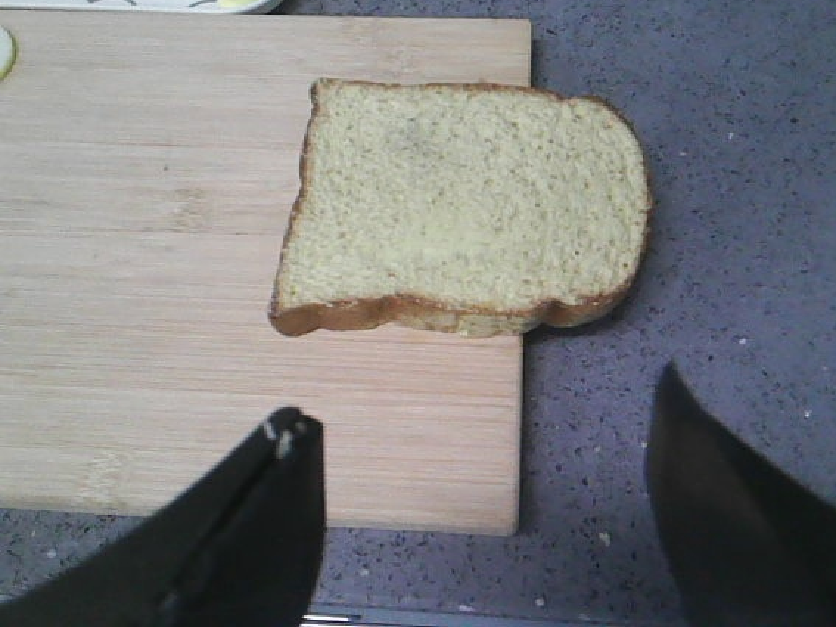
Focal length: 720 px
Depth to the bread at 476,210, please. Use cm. 28.5
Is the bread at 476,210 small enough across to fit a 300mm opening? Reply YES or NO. YES
